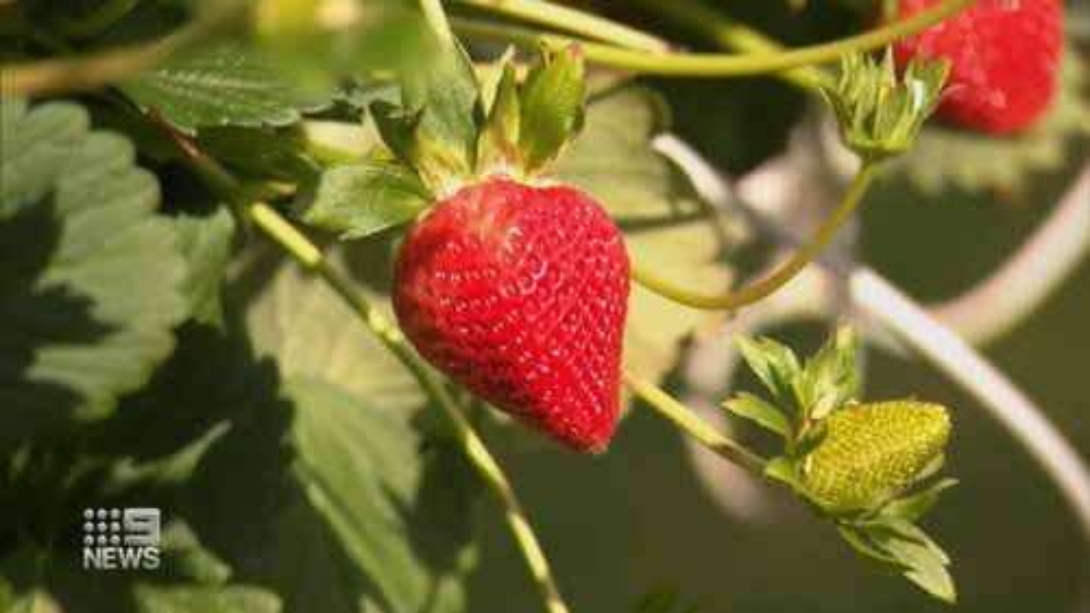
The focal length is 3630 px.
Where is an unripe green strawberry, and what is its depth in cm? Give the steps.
Position in the image: (875, 450)
Opposite edges: (805, 483), (949, 417)
Span in the image = √((949 - 805)² + (483 - 417)²) = 158 px
True span ≈ 2.5 cm
Depth = focal length · true span / span in the image = 3630 · 2.5 / 158 = 57.4 cm
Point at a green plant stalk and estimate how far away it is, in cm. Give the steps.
Position in the image: (783, 271)
Opposite edges: (683, 304), (879, 164)
Span in the image = √((879 - 683)² + (304 - 164)²) = 241 px
True span ≈ 3.9 cm
Depth = focal length · true span / span in the image = 3630 · 3.9 / 241 = 58.7 cm
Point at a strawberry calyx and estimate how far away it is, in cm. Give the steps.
Position in the image: (883, 103)
Opposite edges: (838, 125), (949, 68)
Span in the image = √((949 - 838)² + (125 - 68)²) = 125 px
True span ≈ 2.0 cm
Depth = focal length · true span / span in the image = 3630 · 2.0 / 125 = 58.1 cm
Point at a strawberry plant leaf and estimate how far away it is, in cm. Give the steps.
Position in the image: (648, 221)
Opposite edges: (611, 90), (674, 365)
Span in the image = √((674 - 611)² + (365 - 90)²) = 282 px
True span ≈ 5.3 cm
Depth = focal length · true span / span in the image = 3630 · 5.3 / 282 = 68.2 cm
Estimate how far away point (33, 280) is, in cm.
55.6
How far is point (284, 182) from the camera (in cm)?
59.6
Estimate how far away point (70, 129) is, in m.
0.56
